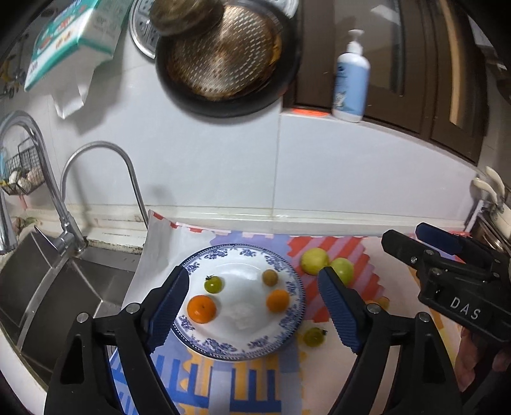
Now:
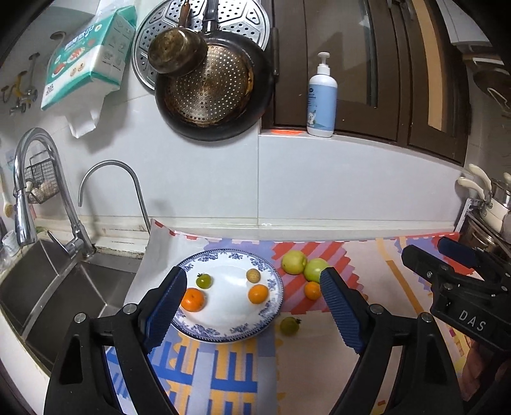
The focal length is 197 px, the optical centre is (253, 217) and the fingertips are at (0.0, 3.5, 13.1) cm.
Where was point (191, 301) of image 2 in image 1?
[201, 311]
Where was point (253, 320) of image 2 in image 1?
[274, 332]
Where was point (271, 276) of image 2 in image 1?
[290, 278]
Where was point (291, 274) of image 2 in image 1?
[311, 274]
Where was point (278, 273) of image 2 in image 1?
[297, 274]
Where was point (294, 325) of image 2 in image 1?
[319, 336]
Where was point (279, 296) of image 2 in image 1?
[300, 302]
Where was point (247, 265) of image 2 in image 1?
[261, 264]
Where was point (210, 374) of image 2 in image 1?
[229, 395]
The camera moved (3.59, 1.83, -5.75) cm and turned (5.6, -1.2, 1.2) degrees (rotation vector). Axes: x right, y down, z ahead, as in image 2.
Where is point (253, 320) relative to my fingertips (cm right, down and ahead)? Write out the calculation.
In image 1: (274, 332)
Lens distortion: too large to triangulate
Depth: about 27.6 cm
Right of the camera: about 0.1 cm
Down from the camera: about 16.1 cm
Offset = (right, down, depth) - fingertips = (0.1, 16.1, 27.6) - (0.0, 3.5, 13.1) = (0.1, 12.6, 14.5) cm
Between the fingers? no
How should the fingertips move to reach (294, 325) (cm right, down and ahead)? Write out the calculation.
In image 1: (319, 336)
Lens distortion: too large to triangulate
Depth: about 25.3 cm
Right of the camera: about 6.1 cm
Down from the camera: about 16.0 cm
Offset = (right, down, depth) - fingertips = (6.1, 16.0, 25.3) - (0.0, 3.5, 13.1) = (6.1, 12.5, 12.2) cm
Between the fingers? no
